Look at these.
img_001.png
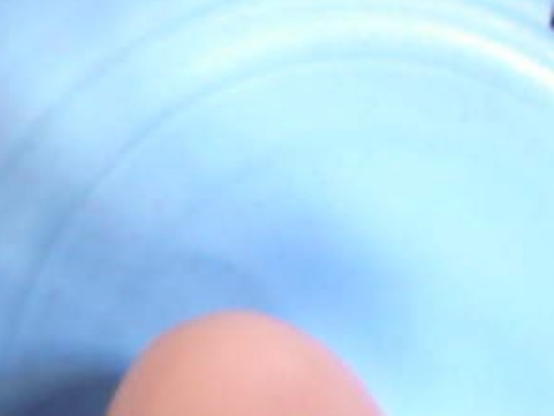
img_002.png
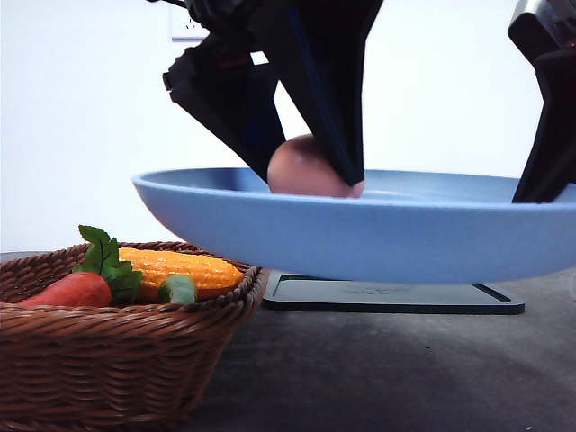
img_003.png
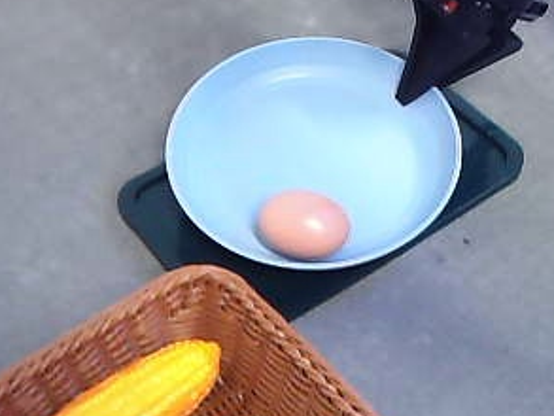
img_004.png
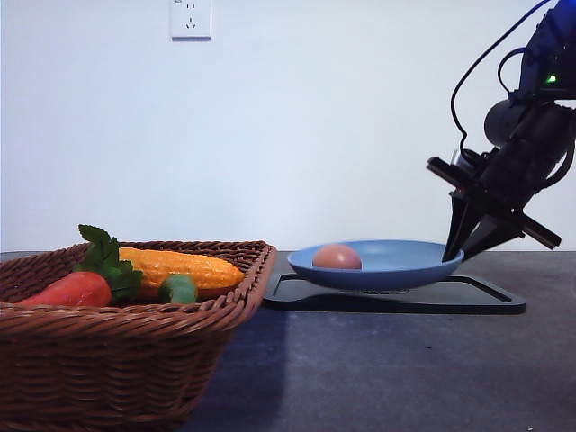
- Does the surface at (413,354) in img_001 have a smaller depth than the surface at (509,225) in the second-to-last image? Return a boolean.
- True
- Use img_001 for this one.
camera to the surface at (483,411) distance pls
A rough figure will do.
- 17 centimetres.
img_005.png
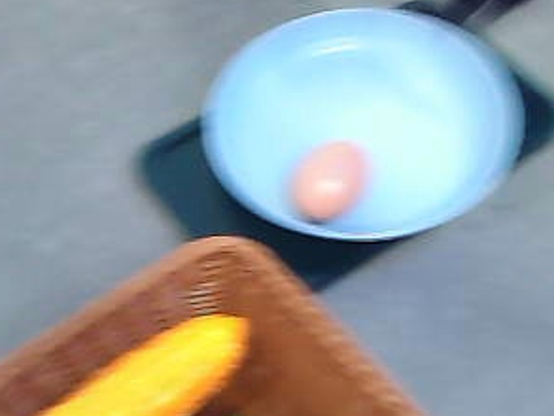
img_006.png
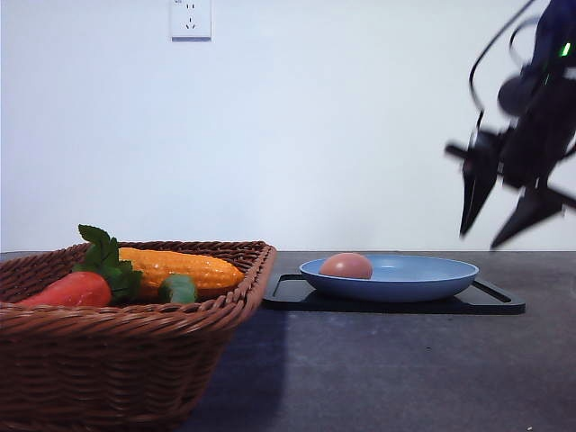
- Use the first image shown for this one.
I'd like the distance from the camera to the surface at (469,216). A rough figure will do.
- 17 centimetres.
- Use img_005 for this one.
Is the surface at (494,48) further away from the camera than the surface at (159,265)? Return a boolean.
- True
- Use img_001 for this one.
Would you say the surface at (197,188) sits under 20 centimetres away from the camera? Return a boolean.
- True
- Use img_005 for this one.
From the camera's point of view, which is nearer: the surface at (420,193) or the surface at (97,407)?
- The surface at (97,407).
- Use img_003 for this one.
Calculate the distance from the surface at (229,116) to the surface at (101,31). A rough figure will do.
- 18 centimetres.
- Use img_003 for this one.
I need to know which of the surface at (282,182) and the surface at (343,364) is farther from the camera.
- The surface at (282,182).
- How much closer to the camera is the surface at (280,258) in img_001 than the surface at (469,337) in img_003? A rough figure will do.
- 39 centimetres.
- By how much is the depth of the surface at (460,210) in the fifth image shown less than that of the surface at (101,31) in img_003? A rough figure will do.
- 21 centimetres.
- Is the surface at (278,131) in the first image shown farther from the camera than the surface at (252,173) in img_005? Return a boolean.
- False
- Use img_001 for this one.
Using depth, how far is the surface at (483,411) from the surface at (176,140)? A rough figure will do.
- 8 centimetres.
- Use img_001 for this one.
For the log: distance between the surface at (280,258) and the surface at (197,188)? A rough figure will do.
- 2 centimetres.
